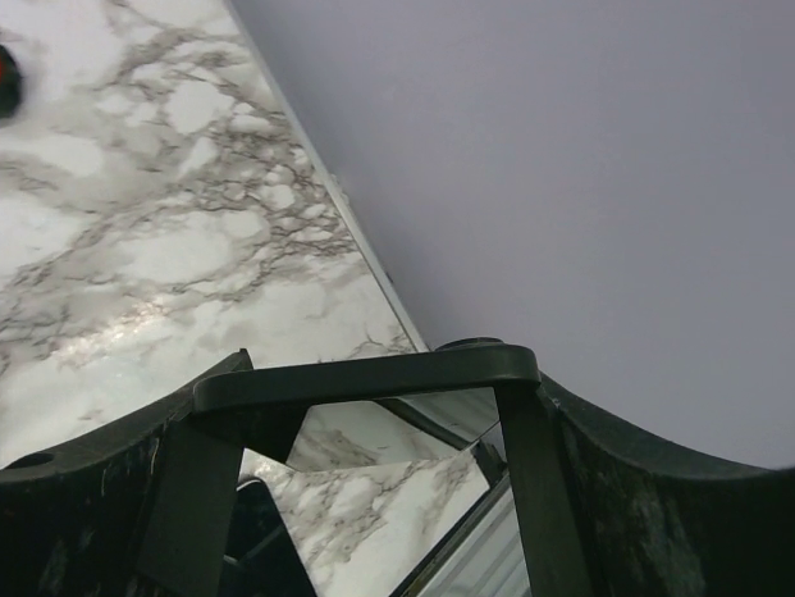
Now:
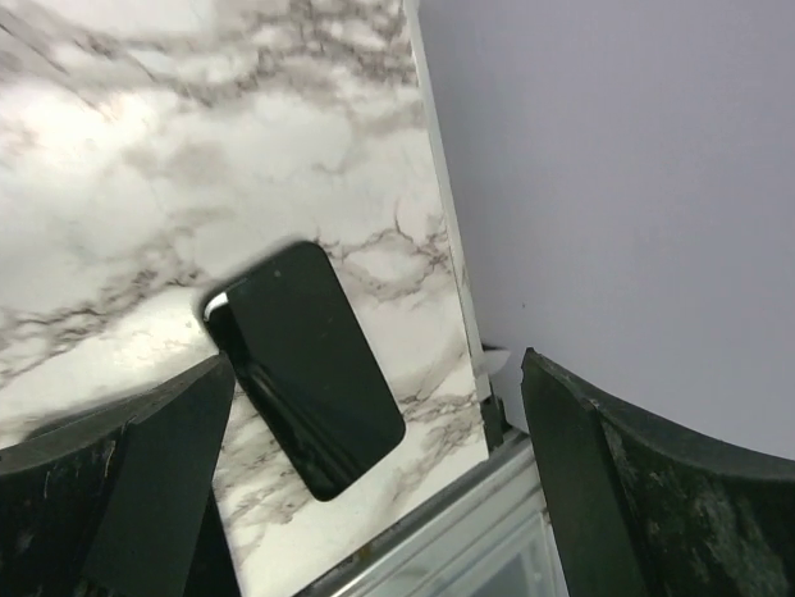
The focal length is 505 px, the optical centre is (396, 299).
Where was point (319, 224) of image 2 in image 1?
[318, 352]
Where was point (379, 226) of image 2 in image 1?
[357, 342]
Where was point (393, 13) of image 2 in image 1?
[331, 215]
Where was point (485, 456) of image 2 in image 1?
[487, 489]
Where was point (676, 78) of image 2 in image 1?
[494, 211]
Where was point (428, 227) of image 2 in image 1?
[390, 333]
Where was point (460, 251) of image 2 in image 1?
[418, 339]
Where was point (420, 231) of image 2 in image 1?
[386, 337]
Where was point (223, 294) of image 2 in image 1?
hidden
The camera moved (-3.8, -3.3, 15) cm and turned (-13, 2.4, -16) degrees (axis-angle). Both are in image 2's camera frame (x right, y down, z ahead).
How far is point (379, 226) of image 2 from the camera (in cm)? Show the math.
Match in image 1: (357, 342)
Lens distortion: small
Corrected for the turn = (357, 342) rotated by (13, -2.4, 16) degrees = (341, 213)
Shift in x = 341 - 379 = -38 px
Pixels from centre = 341 - 396 = -55 px
Depth = (focal length * move right - pixels from centre * move ahead) / shift = (505 * (-3.8) - (-55) * 15) / (-38) = (-1919 - (-825)) / (-38) = -1094 / (-38) = 28.8 cm
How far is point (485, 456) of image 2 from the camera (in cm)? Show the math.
Match in image 1: (487, 489)
Lens distortion: small
Corrected for the turn = (487, 489) rotated by (13, -2.4, 16) degrees = (424, 381)
Shift in y = 381 - 456 = -75 px
Pixels from centre = 381 - 299 = 82 px
Depth = (focal length * move down - pixels from centre * move ahead) / shift = (505 * (-3.3) - 82 * 15) / (-75) = (-1666.5 - 1230) / (-75) = -2896.5 / (-75) = 38.6 cm
